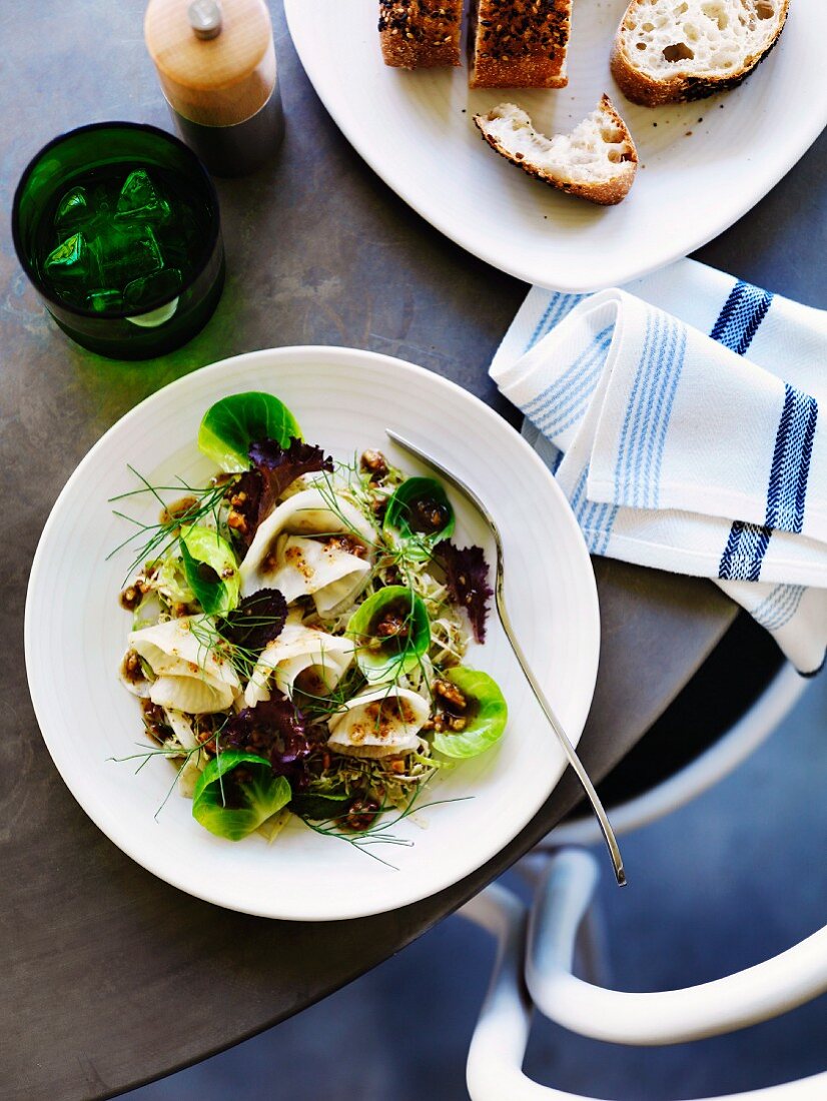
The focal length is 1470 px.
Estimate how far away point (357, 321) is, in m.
0.709
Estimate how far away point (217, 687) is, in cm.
64.0
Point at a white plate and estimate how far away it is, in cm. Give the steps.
Pixel: (100, 635)
Edge pixels: (47, 745), (576, 524)
Apparent size = √((576 − 47)² + (745 − 524)²) = 573 px
Physical size ≈ 25.6 cm
Distance from the camera = focal length × physical size / apparent size = 1470 × 25.6 / 573 = 65.7 cm
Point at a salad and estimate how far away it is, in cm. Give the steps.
Pixel: (303, 634)
Edge pixels: (240, 395), (359, 838)
Apparent size = √((359 − 240)² + (838 − 395)²) = 459 px
Physical size ≈ 20.3 cm
Distance from the camera = focal length × physical size / apparent size = 1470 × 20.3 / 459 = 65.0 cm
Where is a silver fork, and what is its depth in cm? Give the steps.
Pixel: (518, 650)
Edge pixels: (388, 428), (624, 884)
Apparent size = √((624 − 388)² + (884 − 428)²) = 513 px
Physical size ≈ 22.5 cm
Distance from the camera = focal length × physical size / apparent size = 1470 × 22.5 / 513 = 64.5 cm
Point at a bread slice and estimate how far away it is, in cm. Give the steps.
Pixel: (569, 154)
Edge pixels: (474, 120), (637, 169)
Apparent size = √((637 − 474)² + (169 − 120)²) = 170 px
Physical size ≈ 8.1 cm
Distance from the camera = focal length × physical size / apparent size = 1470 × 8.1 / 170 = 70.0 cm
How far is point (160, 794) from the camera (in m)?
0.655
